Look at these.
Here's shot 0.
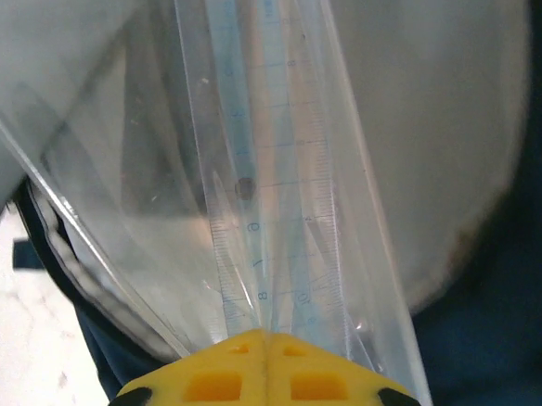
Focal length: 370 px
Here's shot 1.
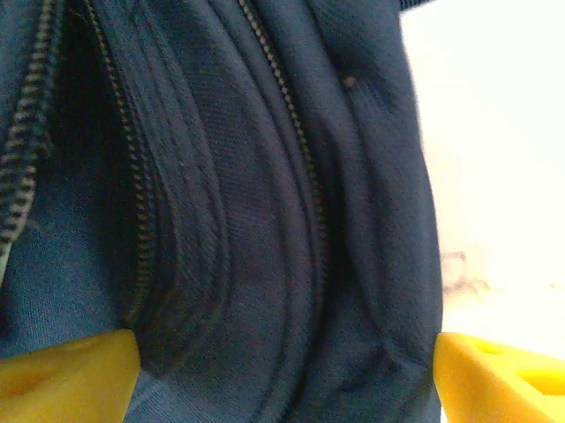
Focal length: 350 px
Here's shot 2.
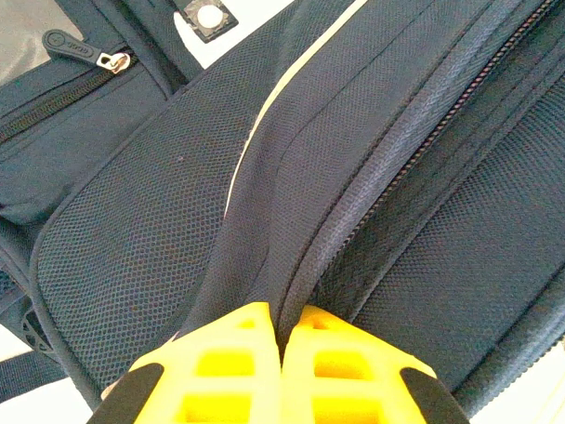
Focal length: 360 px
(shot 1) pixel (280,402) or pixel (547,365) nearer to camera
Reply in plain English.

Pixel (547,365) is the nearer one.

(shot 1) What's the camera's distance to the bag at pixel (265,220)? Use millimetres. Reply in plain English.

Somewhere near 86 mm.

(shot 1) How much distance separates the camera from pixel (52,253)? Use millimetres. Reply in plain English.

That's 92 mm.

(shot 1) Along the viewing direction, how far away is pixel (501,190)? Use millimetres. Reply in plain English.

That's 97 mm.

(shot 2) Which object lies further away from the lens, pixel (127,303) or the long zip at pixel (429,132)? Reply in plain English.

Pixel (127,303) is more distant.

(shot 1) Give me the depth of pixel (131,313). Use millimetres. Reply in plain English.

Estimated at 94 mm.

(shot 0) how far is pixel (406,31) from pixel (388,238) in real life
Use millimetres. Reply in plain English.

About 119 mm.

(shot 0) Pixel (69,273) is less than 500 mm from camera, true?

Yes.

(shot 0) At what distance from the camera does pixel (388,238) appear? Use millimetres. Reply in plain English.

Close to 199 mm.

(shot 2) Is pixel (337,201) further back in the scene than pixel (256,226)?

No.

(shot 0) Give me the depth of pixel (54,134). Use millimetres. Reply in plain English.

About 223 mm.

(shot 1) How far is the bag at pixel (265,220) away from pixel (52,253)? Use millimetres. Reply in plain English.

Just about 58 mm.

